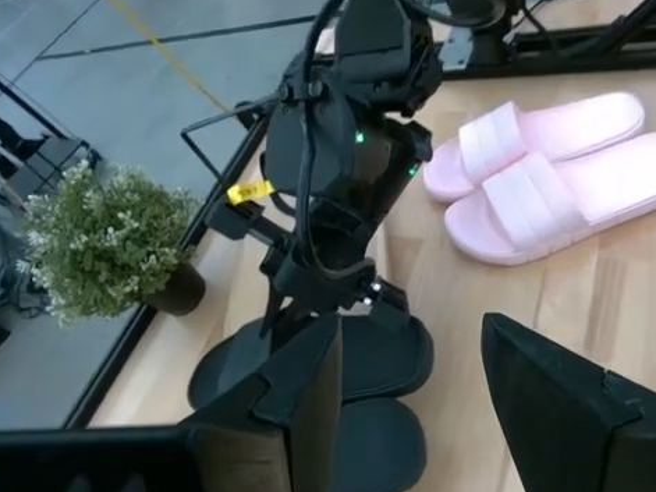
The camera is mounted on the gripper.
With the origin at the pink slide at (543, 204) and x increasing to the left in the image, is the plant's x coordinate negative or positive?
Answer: positive
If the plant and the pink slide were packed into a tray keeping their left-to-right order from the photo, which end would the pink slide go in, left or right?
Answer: right
